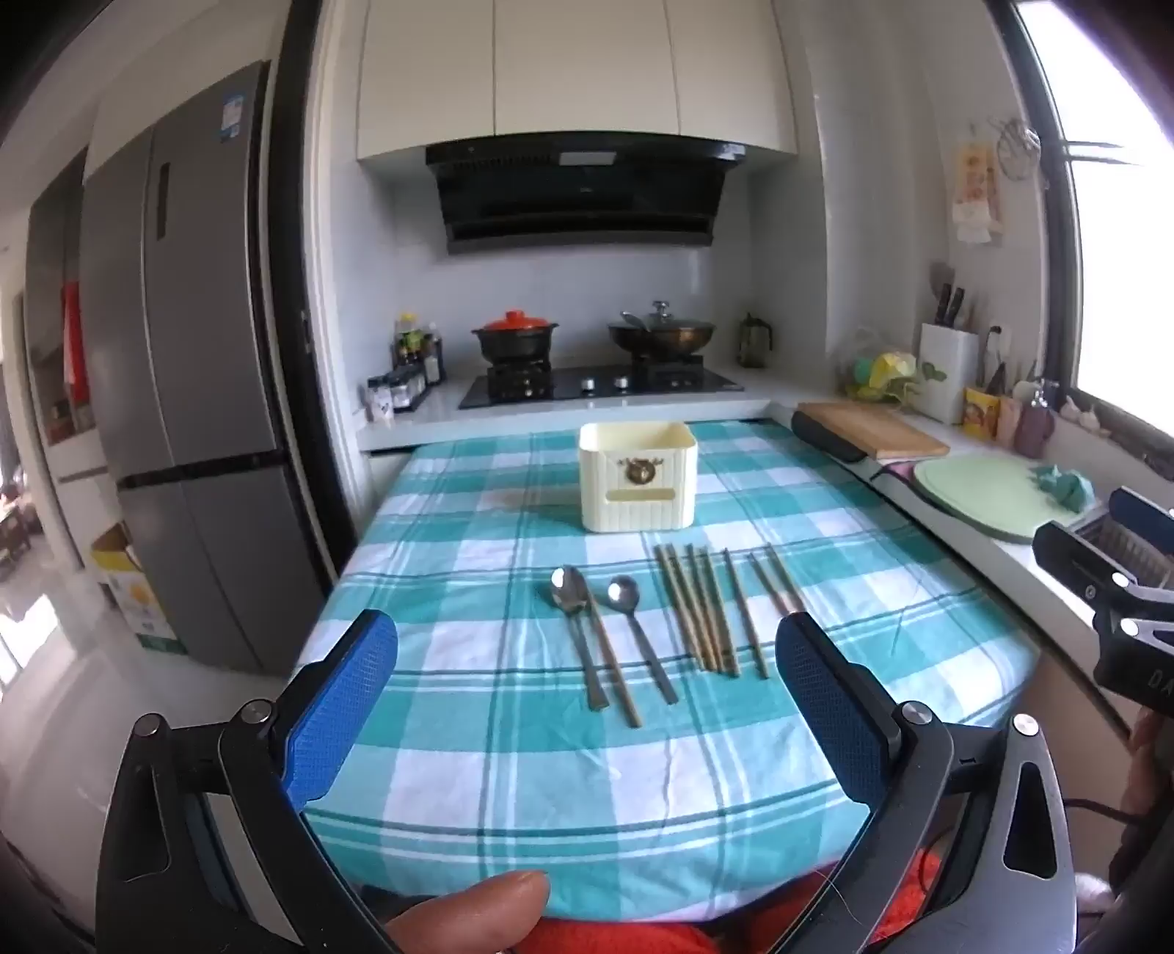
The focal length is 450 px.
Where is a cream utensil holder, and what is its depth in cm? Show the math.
Position in the image: (637, 472)
Edge pixels: (580, 479), (696, 474)
Size in the image = √((696 − 580)² + (479 − 474)²) = 116 px
Actual size ≈ 16.0 cm
Depth = focal length × actual size / size in the image = 450 × 16.0 / 116 = 62.1 cm
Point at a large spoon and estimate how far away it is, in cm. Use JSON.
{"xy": [564, 591], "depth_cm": 50.8}
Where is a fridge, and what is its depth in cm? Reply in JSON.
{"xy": [218, 514], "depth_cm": 97.0}
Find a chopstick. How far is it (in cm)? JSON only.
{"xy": [748, 621], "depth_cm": 45.9}
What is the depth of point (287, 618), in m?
1.123
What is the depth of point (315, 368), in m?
0.856
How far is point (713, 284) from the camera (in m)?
1.497
